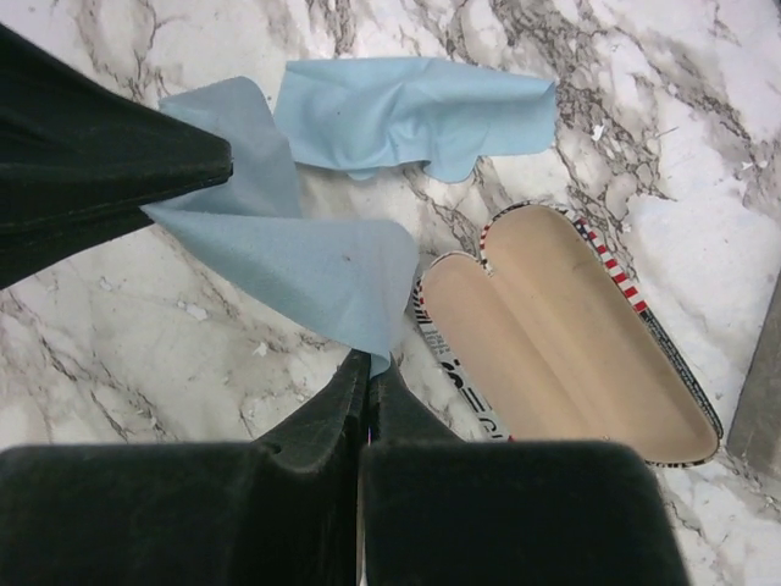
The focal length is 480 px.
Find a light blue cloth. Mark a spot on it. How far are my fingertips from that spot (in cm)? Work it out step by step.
Where the fingertips would meet: pixel (375, 359), depth: about 14.9 cm
Light blue cloth: pixel (356, 116), depth: about 24.4 cm
Forward = object depth - fingertip depth = 24.4 - 14.9 = 9.5 cm
Right of the fingertips: about -1.3 cm
Down from the fingertips: about -11.2 cm
Straight-line distance = sqrt(forward^2 + right^2 + down^2) = sqrt(9.5^2 + (-1.3)^2 + (-11.2)^2) = 14.7 cm
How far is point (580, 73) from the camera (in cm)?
26.1
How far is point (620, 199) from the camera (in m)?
0.266
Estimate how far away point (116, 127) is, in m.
0.101
